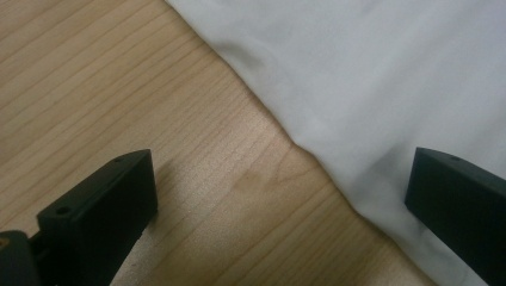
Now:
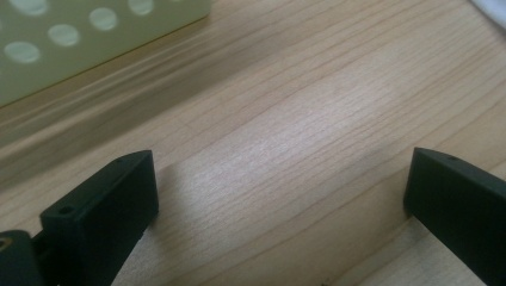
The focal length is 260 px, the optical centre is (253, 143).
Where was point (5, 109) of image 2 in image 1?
out of view
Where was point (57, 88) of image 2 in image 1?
out of view
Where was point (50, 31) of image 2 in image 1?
out of view
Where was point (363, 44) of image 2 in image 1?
[92, 142]
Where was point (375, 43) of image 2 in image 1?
[106, 137]
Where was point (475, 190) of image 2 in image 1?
on the gripper
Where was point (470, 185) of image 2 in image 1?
on the gripper
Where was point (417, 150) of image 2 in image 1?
on the gripper
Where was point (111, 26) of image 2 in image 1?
out of view
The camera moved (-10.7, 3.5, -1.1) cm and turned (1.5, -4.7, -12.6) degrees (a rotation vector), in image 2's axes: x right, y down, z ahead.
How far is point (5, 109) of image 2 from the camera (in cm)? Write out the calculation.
In image 1: out of view, so can't triangulate
Estimated depth ≈ 11.3 cm
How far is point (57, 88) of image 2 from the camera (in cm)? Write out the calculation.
In image 1: out of view, so can't triangulate
Estimated depth ≈ 11.6 cm
